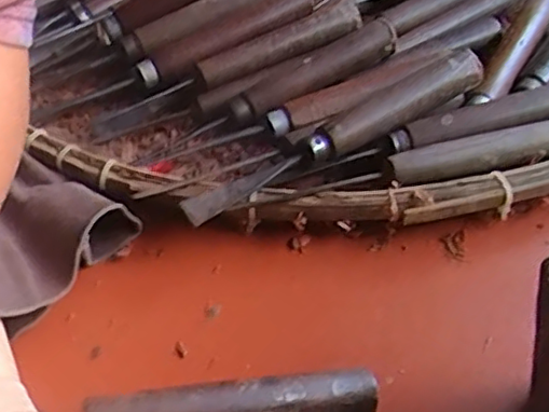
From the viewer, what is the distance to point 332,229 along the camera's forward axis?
0.33 metres

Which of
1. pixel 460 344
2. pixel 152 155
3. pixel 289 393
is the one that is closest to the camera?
pixel 289 393

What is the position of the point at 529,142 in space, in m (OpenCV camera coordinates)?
(0.126, -0.031, 0.348)

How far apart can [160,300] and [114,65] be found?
0.556 feet

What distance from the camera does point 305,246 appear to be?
0.33m

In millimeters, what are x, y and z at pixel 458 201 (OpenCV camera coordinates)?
(86, -2, 326)

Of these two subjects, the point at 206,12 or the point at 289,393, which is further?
the point at 206,12

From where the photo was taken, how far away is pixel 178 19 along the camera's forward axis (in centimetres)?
42.4

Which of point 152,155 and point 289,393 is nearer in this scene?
point 289,393

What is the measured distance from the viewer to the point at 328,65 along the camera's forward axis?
1.312 feet

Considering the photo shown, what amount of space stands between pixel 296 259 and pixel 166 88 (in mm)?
135

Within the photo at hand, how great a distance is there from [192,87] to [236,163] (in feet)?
0.19

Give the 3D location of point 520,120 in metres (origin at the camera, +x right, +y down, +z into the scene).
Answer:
(0.124, -0.043, 0.354)

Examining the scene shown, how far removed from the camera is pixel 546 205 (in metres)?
0.34

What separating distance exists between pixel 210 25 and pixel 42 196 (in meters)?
0.15

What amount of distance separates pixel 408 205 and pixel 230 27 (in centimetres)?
16.4

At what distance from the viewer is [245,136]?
1.238 ft

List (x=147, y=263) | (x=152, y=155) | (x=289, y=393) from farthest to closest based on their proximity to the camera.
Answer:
(x=152, y=155), (x=147, y=263), (x=289, y=393)

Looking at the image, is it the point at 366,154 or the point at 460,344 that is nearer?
the point at 460,344

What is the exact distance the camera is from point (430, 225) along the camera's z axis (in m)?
0.33

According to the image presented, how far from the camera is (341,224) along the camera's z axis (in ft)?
1.09

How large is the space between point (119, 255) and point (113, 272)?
1.1cm

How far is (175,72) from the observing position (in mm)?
397
